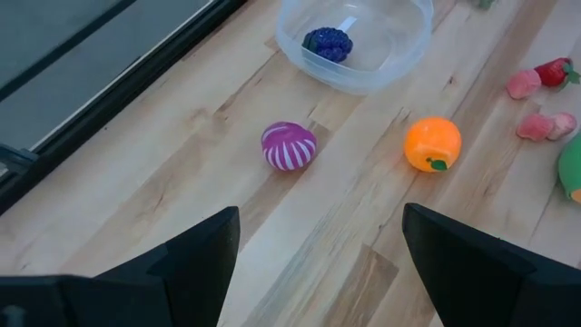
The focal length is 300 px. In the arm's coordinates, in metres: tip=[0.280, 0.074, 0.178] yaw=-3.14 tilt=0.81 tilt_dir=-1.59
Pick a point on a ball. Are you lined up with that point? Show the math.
Ball: at (289, 141)
Going straight down, the gripper lands at: (301, 276)
Gap right in the image ≈ -0.013 m
Gap up in the image ≈ 0.116 m
Image right, in the arm's axes = (cos(yaw), sin(yaw)) = (cos(-3.14), sin(-3.14)) = (-1.000, -0.002)
Image up, in the arm's axes = (-sin(yaw), cos(yaw)) = (0.002, -1.000)
Move = gap right × image right + gap up × image up = -0.013 × (-1.000, -0.002) + 0.116 × (0.002, -1.000) = (0.013, -0.116) m
Target = tip + move = (0.280, 0.074) + (0.013, -0.116) = (0.293, -0.042) m
Length of the move = √(0.013² + (-0.116)²) = 0.117 m
Lined up (within 0.02 m)? 0.117 ≥ 0.02, so no
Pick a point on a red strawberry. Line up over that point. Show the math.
Red strawberry: at (557, 74)
Going straight down, the gripper lands at: (301, 276)
Gap right in the image ≈ 0.295 m
Gap up in the image ≈ 0.214 m
Image right, in the arm's axes = (cos(yaw), sin(yaw)) = (cos(-3.14), sin(-3.14)) = (-1.000, -0.002)
Image up, in the arm's axes = (-sin(yaw), cos(yaw)) = (0.002, -1.000)
Move = gap right × image right + gap up × image up = 0.295 × (-1.000, -0.002) + 0.214 × (0.002, -1.000) = (-0.295, -0.215) m
Target = tip + move = (0.280, 0.074) + (-0.295, -0.215) = (-0.015, -0.141) m
Length of the move = √((-0.295)² + (-0.215)²) = 0.365 m
Already lined up (within 0.02 m)? 0.365 ≥ 0.02, so no
